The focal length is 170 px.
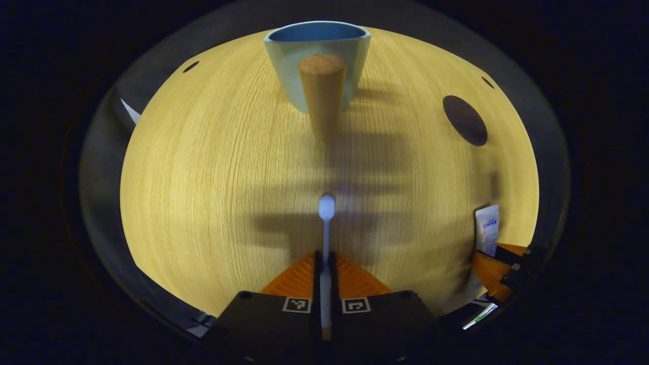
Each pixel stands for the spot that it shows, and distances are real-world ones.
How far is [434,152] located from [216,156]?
0.845ft

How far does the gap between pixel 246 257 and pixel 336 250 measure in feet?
0.32

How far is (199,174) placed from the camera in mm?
156

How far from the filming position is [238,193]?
153 mm

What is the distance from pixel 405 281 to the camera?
14.2 cm

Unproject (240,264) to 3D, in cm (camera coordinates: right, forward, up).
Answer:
(-9.4, 14.6, -10.2)

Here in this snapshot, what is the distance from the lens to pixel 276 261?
0.15 metres

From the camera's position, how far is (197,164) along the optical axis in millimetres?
157

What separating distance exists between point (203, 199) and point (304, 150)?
0.449 ft

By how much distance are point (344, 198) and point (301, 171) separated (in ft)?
0.17

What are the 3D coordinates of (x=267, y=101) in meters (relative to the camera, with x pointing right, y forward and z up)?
(-0.068, 0.164, 0.115)

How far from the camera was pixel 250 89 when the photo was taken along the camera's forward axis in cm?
16.7

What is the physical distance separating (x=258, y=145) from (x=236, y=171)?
0.129 ft

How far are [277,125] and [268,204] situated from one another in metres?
0.10

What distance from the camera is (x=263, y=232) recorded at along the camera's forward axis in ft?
0.49

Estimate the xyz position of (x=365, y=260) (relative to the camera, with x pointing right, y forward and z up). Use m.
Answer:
(0.042, 0.146, -0.087)

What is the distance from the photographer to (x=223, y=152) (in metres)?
0.16

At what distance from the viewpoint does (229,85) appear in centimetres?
16.9
